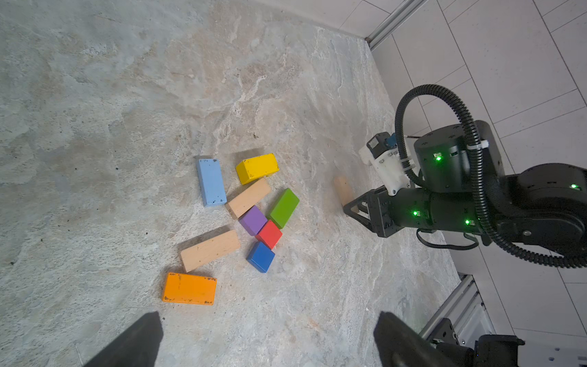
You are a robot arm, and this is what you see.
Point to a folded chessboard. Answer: not in the image
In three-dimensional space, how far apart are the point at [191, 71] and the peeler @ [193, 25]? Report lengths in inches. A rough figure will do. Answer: can't see any peeler
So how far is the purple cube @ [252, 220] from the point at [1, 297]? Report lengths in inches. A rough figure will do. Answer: approximately 10 inches
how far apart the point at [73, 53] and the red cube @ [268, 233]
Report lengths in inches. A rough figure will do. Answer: approximately 13 inches
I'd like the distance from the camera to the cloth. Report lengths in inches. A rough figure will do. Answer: not in frame
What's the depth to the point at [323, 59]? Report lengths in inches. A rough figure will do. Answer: approximately 23 inches
